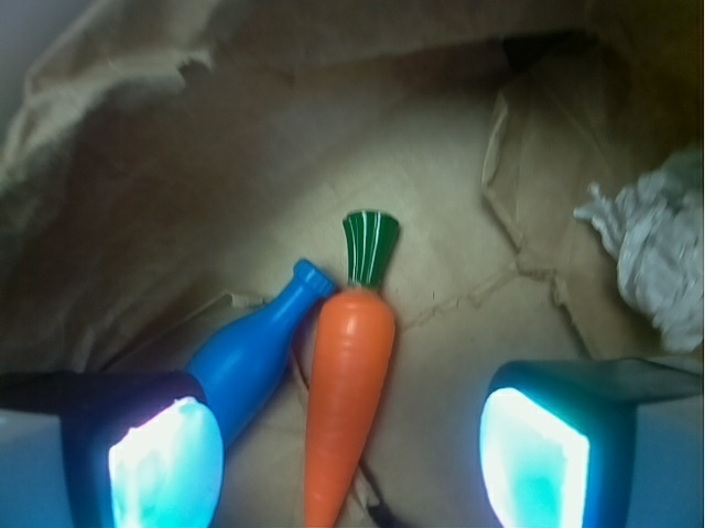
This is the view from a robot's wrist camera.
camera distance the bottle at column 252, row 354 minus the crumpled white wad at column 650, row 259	3.3 centimetres.
